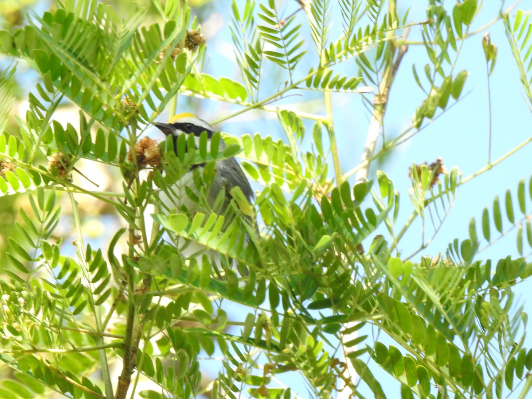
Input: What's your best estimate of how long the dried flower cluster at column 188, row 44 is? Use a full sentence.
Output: Physically, the dried flower cluster at column 188, row 44 is about 2.3 cm in length.
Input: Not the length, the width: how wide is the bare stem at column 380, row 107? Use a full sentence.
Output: From the image, the width of the bare stem at column 380, row 107 is estimated at 0.7 cm.
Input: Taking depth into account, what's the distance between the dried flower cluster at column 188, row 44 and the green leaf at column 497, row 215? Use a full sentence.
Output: The actual distance between the dried flower cluster at column 188, row 44 and the green leaf at column 497, row 215 is close to 16.1 cm.
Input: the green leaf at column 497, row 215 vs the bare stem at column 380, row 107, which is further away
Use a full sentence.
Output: For the green leaf at column 497, row 215 versus the bare stem at column 380, row 107, the deeper object is the bare stem.
